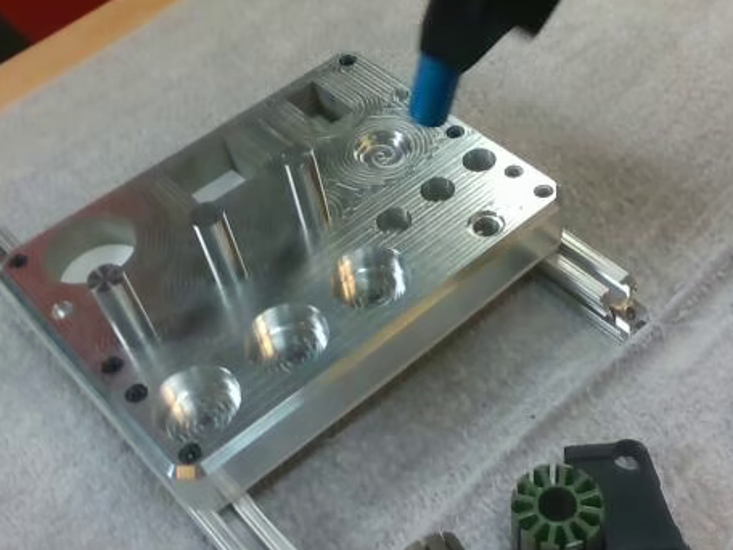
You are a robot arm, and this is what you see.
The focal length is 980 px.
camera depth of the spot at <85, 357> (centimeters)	47.8
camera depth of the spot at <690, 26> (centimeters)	66.9
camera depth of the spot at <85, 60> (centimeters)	73.7
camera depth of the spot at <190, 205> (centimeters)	53.8
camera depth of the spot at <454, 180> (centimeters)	52.2
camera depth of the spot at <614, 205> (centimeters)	57.4
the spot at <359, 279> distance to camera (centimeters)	49.1
